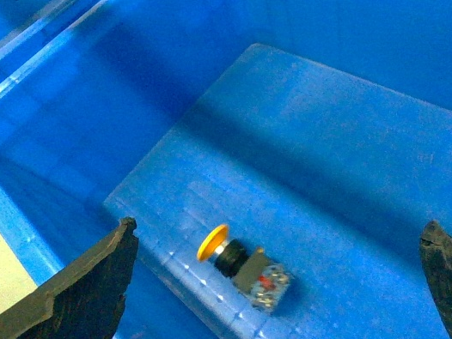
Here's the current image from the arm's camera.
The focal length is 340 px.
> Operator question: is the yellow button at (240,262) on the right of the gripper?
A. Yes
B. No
B.
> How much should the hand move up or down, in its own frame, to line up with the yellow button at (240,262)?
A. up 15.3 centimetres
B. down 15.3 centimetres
B.
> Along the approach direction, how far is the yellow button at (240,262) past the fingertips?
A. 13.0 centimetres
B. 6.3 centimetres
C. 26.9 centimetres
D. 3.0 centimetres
A.
